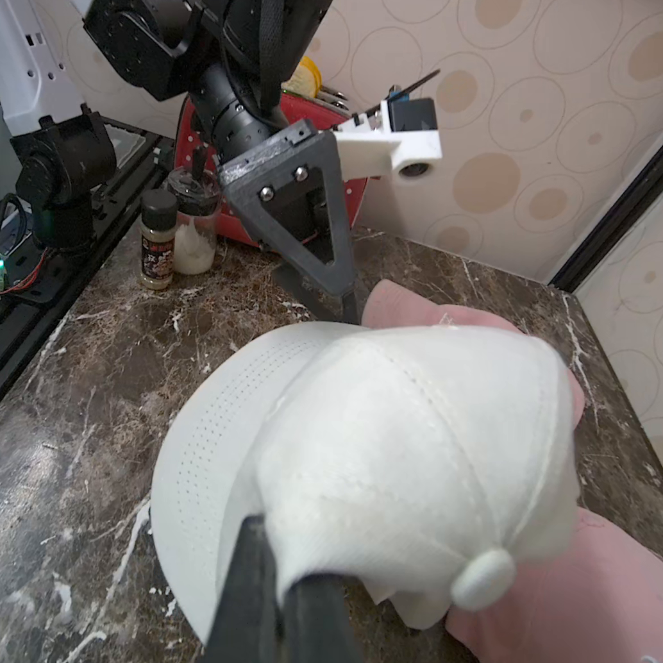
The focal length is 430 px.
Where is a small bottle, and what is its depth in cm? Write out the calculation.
Location: (160, 206)
Endpoints: (158, 290), (159, 188)
Apparent size = √((159 − 158)² + (290 − 188)²) = 102 px
Actual size ≈ 11.2 cm
Depth = focal length × actual size ÷ apparent size = 430 × 11.2 ÷ 102 = 47.2 cm
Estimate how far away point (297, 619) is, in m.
0.07
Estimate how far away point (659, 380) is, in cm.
58.6
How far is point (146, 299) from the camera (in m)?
0.50
